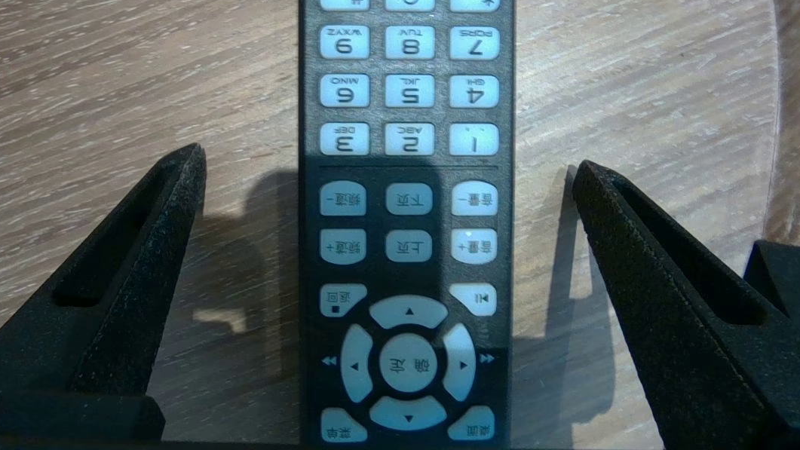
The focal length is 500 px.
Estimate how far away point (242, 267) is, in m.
0.131
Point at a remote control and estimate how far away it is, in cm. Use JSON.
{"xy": [407, 96], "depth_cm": 11.4}
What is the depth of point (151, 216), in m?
0.094
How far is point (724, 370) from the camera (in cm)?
7.1
